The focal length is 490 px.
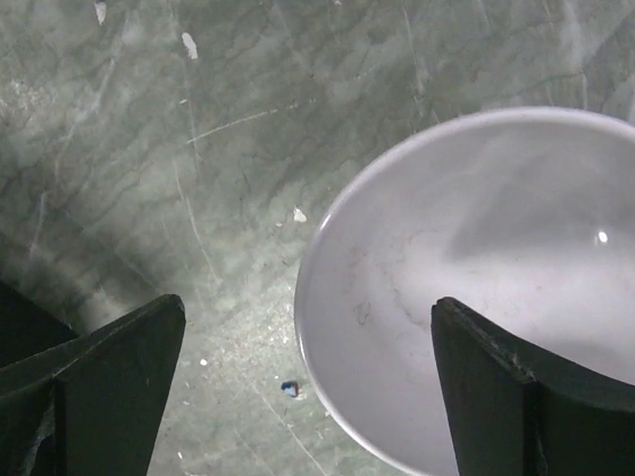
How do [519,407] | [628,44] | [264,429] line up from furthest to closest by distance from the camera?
[264,429] → [628,44] → [519,407]

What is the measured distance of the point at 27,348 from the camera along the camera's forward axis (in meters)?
0.17

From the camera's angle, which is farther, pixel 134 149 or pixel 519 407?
pixel 134 149

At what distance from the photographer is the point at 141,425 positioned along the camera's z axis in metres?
0.12

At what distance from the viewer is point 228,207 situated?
7.15 inches

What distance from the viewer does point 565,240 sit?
15.5cm

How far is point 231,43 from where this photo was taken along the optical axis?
16.1cm

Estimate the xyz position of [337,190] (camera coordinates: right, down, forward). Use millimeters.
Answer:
(7, -17, 173)

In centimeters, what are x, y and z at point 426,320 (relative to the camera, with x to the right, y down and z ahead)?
(4.0, 3.1, 18.2)

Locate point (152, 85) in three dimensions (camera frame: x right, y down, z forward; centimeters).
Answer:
(-5.6, -5.2, 17.0)

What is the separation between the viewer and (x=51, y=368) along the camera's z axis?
0.09 m

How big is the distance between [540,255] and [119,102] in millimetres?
153

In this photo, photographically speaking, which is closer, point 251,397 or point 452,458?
point 452,458

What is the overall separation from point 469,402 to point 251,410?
5.15 inches

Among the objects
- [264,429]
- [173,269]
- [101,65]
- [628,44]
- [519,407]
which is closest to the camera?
[519,407]

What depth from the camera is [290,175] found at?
0.17 meters

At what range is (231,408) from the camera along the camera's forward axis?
215 millimetres

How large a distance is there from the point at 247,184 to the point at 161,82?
4.5cm

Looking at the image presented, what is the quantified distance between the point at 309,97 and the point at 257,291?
0.08 meters

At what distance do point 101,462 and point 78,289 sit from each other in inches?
4.94

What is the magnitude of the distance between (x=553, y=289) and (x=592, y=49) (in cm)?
7.6

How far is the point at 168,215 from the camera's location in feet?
0.61

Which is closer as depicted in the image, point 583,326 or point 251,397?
point 583,326
